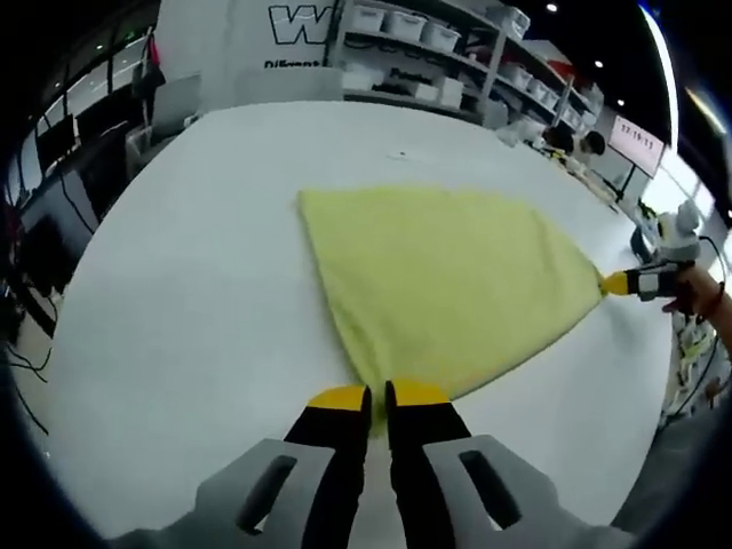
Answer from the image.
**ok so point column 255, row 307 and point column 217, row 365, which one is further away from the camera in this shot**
point column 255, row 307

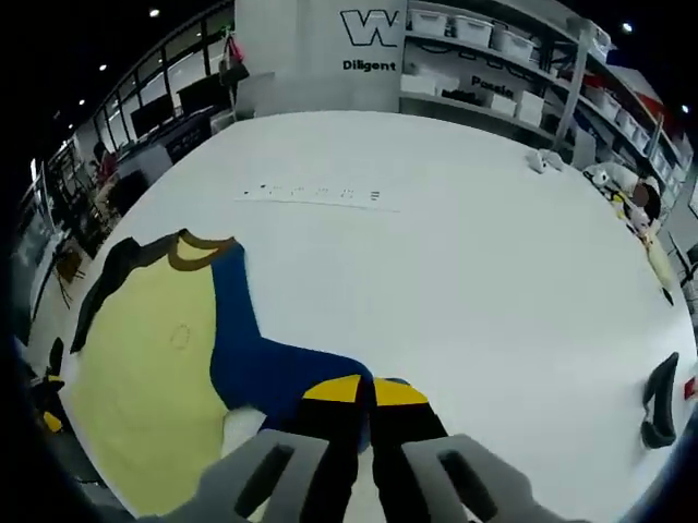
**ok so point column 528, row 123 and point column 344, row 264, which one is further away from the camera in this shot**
point column 528, row 123

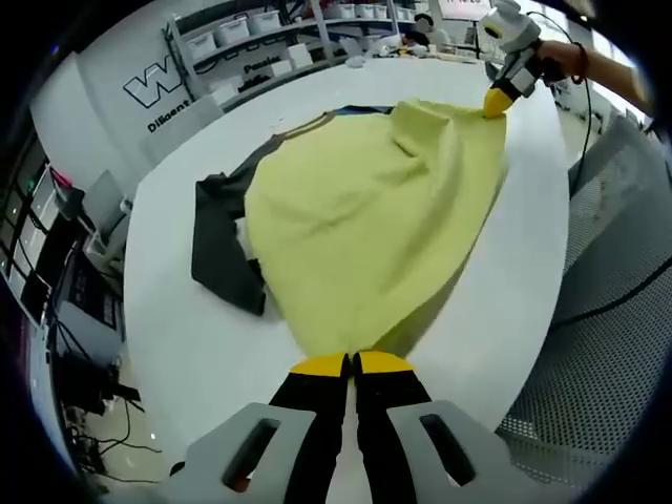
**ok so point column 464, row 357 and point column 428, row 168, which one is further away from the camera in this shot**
point column 428, row 168

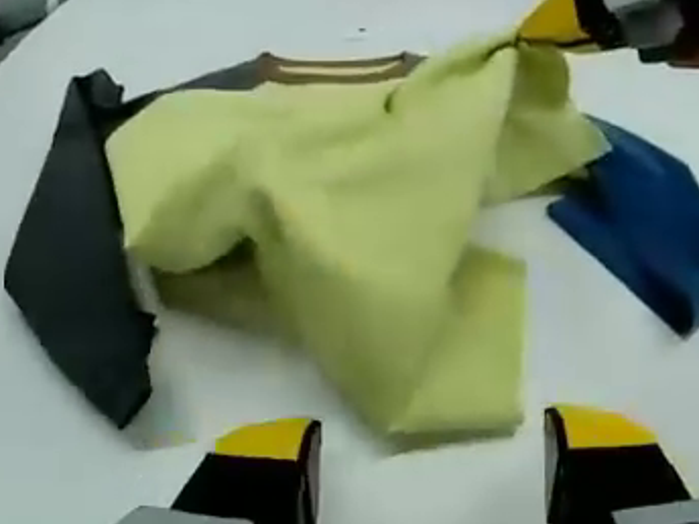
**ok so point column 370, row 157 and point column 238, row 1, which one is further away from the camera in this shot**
point column 238, row 1

